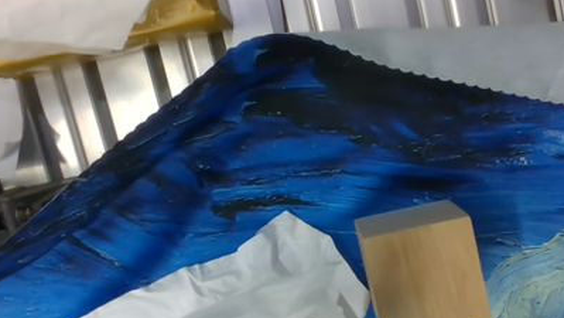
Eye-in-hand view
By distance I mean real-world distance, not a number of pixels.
Question: dist the point at (60,71) to the point at (430,24)?
Answer: About 22.7 cm.

Question: What's the camera's distance to the point at (451,136)?
Answer: About 39.2 cm.

Question: For the point at (513,33) and the point at (115,12), which is farther from the camera?
Answer: The point at (513,33).

Question: How far off is the point at (28,208) from whoever took this picture?
Answer: About 38.9 cm.

